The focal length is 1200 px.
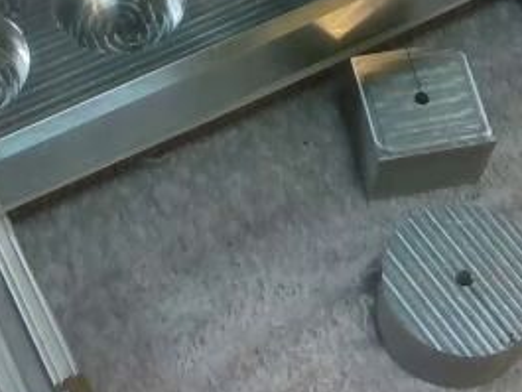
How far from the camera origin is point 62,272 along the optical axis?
0.389m

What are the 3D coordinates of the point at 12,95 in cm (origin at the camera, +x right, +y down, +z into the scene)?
(-7.3, -3.0, 35.3)

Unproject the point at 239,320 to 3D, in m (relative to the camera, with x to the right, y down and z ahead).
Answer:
(-0.007, 0.039, 0.381)

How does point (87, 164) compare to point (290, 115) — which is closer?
point (87, 164)

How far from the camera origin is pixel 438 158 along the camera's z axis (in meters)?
0.382

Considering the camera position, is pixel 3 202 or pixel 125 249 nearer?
pixel 3 202

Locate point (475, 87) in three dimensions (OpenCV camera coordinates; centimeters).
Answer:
(7.0, -3.5, 38.7)

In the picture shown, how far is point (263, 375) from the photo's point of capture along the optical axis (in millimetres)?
373

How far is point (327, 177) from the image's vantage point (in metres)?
0.404

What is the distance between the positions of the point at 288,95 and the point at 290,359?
0.096 m

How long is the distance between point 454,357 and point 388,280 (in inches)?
1.14

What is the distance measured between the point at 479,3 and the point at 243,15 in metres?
0.112

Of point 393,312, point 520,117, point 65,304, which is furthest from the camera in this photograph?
point 520,117

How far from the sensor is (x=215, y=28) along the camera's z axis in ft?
1.192

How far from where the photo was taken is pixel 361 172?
0.400 meters

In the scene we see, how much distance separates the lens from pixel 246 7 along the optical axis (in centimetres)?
36.7

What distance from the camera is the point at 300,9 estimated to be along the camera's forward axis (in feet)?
1.205

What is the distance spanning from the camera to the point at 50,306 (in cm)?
38.4

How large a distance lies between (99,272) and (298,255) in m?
0.064

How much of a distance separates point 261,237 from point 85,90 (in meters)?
0.079

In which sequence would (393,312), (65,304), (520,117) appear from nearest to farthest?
(393,312), (65,304), (520,117)

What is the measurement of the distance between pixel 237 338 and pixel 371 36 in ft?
0.356

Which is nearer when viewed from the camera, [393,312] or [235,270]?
[393,312]
